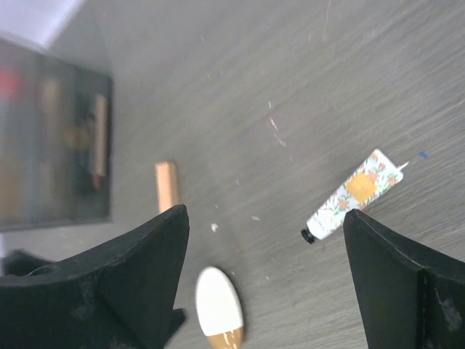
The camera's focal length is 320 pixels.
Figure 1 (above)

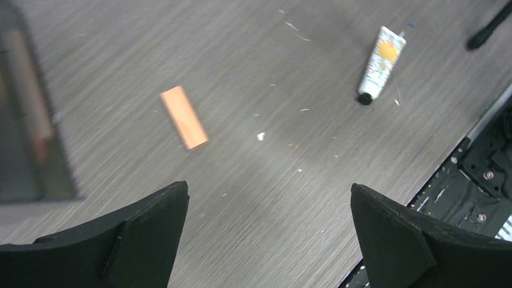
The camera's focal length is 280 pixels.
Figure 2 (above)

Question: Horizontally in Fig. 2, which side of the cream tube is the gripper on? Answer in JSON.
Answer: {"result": "left"}

